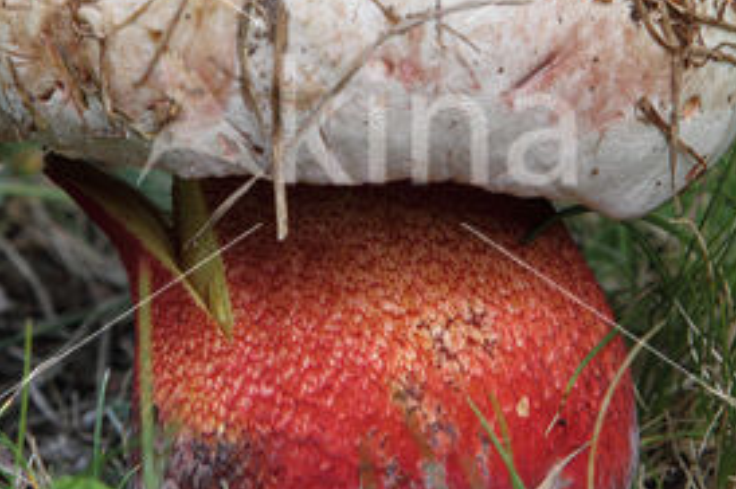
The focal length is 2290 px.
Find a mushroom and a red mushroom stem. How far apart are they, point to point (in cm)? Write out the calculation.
Mushroom: pixel (339, 63), depth: about 33.7 cm
Red mushroom stem: pixel (385, 377), depth: about 37.0 cm
Offset across the image: about 5.1 cm
Depth offset = 37.0 - 33.7 = 3.3 cm
Distance = sqrt(offset across the image^2 + depth offset^2) = sqrt(5.1^2 + 3.3^2) = 6.1 cm
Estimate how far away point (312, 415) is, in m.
0.371
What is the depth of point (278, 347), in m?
0.375
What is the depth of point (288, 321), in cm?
37.6
